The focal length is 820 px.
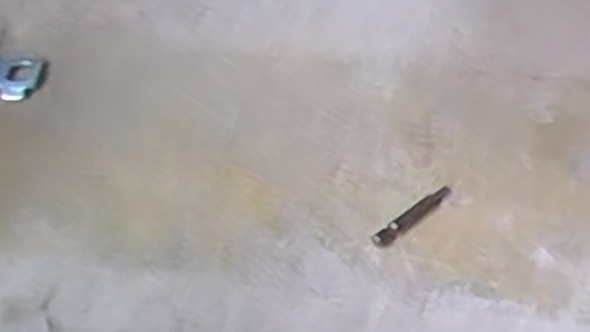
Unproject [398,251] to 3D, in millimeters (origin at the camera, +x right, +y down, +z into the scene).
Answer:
(48, 40, 383)

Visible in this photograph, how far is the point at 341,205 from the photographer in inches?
15.66

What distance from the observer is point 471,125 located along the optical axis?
0.432 meters

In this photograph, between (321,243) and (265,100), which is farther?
(265,100)

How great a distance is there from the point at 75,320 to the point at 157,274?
4.0cm

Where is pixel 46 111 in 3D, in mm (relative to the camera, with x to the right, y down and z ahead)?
(-132, -29, 438)

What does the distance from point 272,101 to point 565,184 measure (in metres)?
0.158

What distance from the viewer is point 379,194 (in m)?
0.403

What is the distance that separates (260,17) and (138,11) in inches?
2.84

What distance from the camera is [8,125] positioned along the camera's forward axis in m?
0.427

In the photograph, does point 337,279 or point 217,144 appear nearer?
point 337,279

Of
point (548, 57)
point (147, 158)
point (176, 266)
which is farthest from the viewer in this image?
point (548, 57)

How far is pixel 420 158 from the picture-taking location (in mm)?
418

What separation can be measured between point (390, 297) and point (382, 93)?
12.7cm

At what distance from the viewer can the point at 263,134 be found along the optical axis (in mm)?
425

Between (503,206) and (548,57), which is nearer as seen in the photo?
(503,206)

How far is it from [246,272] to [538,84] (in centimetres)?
20.2

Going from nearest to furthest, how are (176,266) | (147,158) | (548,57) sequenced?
1. (176,266)
2. (147,158)
3. (548,57)

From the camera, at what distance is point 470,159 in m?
0.419

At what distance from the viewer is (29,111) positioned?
0.438 m

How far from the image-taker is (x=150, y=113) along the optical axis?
0.437 meters

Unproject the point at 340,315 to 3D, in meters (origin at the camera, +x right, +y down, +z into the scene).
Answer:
(0.020, 0.066, 0.363)

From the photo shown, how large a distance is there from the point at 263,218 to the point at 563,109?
0.591 ft
